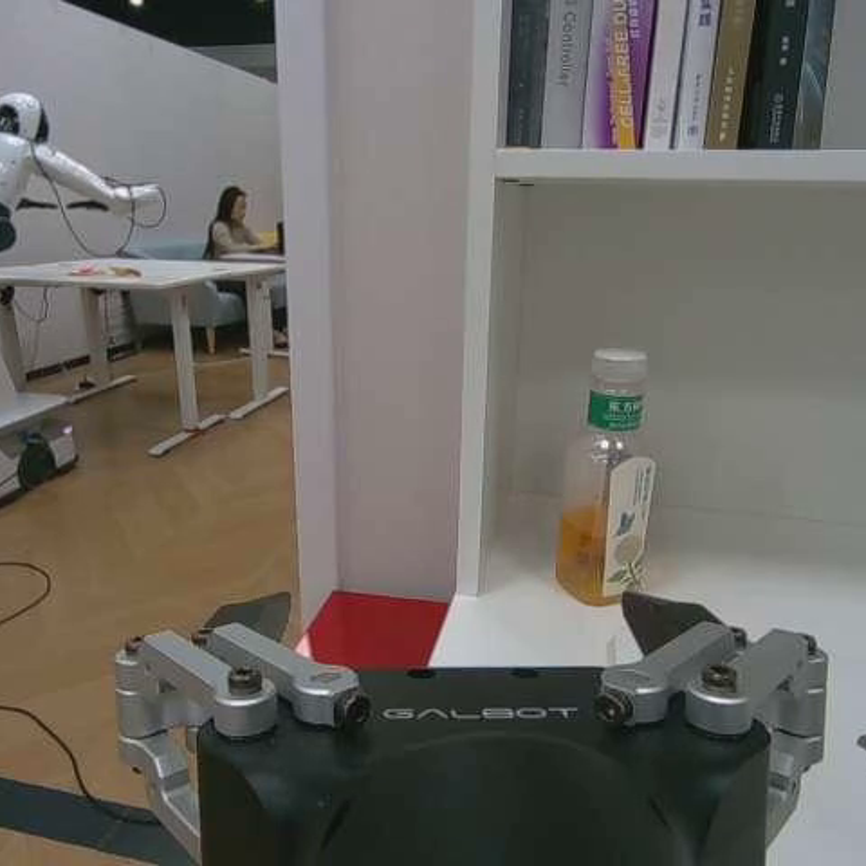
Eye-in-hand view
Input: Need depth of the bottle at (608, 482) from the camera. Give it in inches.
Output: 21 in
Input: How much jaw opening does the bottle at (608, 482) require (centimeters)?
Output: 6 cm
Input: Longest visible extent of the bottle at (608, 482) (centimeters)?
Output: 20 cm
